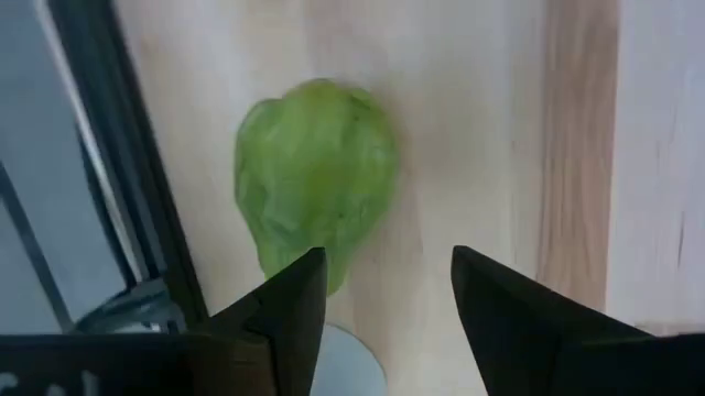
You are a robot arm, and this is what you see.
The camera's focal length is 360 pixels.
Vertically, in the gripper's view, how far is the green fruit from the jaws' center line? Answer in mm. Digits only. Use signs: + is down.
-19
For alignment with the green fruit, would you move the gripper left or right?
left
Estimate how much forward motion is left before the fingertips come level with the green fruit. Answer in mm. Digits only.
27
